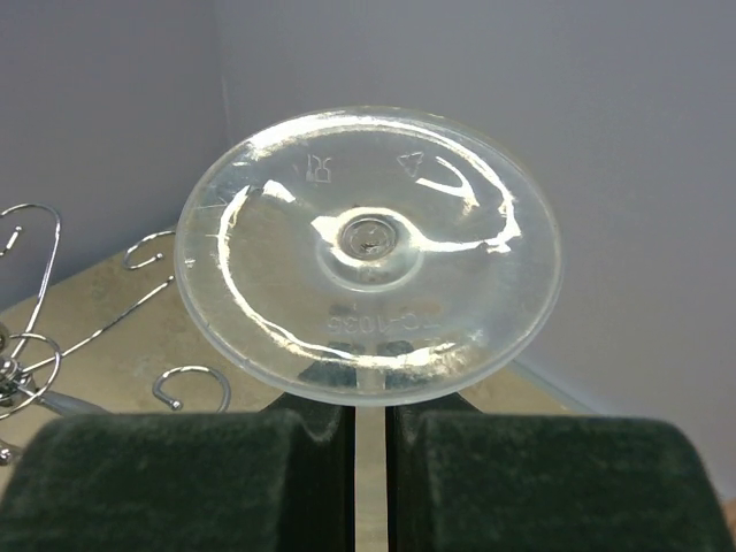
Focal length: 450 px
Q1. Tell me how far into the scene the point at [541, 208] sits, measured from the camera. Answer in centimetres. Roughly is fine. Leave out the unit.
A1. 8

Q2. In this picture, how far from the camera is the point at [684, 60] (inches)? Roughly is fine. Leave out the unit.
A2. 15

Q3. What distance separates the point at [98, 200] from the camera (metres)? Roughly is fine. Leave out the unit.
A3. 0.71

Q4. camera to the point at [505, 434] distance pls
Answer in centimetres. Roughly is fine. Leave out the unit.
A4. 3

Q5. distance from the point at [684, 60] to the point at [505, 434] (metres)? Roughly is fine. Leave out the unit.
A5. 0.47

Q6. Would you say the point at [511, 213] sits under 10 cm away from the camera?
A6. yes

